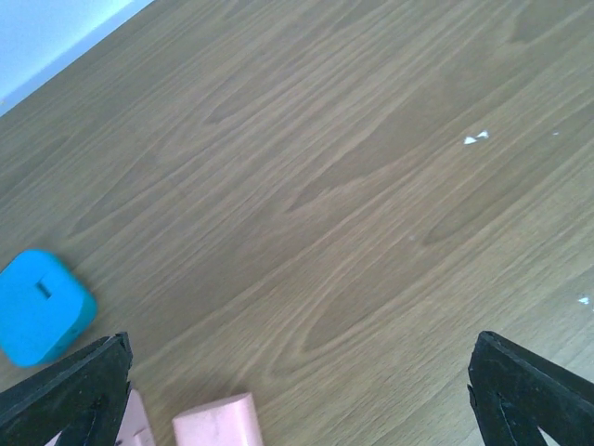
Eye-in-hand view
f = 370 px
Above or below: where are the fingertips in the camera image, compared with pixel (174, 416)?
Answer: In the camera image, the fingertips are above pixel (174, 416).
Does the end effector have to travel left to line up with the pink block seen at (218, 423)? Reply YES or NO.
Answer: YES
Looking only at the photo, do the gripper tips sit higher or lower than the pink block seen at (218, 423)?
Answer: The gripper tips are higher in the photo.
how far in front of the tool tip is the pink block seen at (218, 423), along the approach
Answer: I'd say 5.5 cm.
